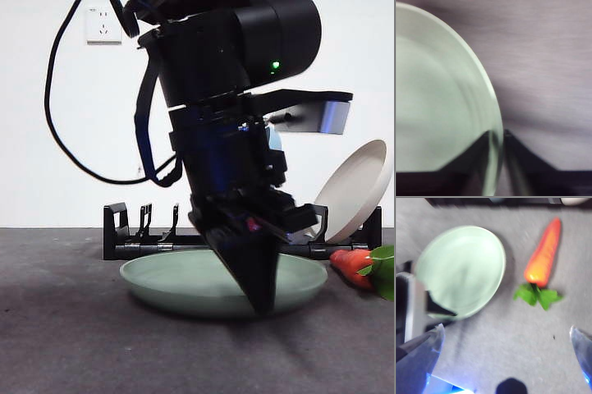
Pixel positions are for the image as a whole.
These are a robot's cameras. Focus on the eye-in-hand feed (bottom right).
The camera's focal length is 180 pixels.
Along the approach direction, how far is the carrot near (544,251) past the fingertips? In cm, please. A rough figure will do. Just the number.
20
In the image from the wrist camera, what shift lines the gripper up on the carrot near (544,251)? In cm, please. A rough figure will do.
right by 6, up by 3
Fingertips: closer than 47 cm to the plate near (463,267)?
Yes
